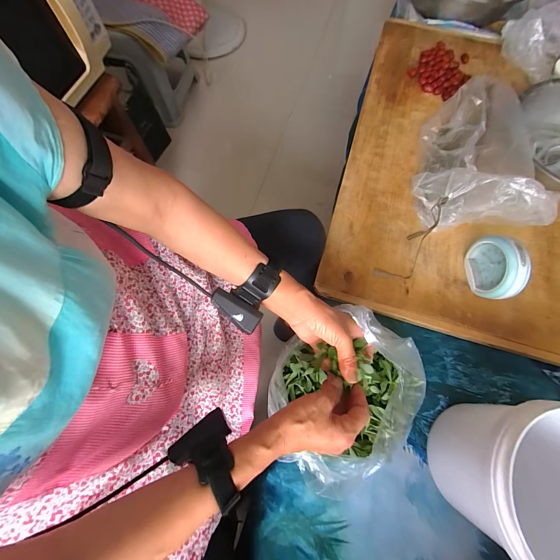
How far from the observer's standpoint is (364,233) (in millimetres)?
579

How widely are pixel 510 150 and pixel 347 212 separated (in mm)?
341

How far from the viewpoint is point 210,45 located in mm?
1330

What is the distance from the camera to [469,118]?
1.937ft

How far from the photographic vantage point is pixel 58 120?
0.629ft

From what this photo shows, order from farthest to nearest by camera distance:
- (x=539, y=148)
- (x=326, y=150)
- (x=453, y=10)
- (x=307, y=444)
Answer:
(x=326, y=150) → (x=453, y=10) → (x=539, y=148) → (x=307, y=444)

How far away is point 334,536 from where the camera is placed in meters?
0.440

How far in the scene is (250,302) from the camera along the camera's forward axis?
36.1 centimetres

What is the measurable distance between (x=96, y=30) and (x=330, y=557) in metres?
1.154

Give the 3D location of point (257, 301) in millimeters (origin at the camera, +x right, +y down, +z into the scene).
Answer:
(-28, 28, 365)

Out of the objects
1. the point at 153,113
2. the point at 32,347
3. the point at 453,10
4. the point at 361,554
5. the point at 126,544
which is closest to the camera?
the point at 32,347

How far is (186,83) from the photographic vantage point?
4.245 ft

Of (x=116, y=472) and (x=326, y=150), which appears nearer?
(x=116, y=472)

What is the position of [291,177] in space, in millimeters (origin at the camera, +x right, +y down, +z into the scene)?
(67, -581, 1572)

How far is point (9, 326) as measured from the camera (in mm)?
179

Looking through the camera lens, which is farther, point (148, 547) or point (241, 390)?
point (241, 390)

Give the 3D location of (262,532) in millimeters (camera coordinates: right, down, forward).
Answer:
(-26, 396, 442)

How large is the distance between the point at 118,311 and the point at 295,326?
0.214 meters

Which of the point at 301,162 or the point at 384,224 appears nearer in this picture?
the point at 384,224

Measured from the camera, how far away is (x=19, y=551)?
21.9 cm

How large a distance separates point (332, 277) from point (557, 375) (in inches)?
18.03

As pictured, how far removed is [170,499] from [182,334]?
0.606 feet

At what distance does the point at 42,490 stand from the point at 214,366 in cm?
20.8
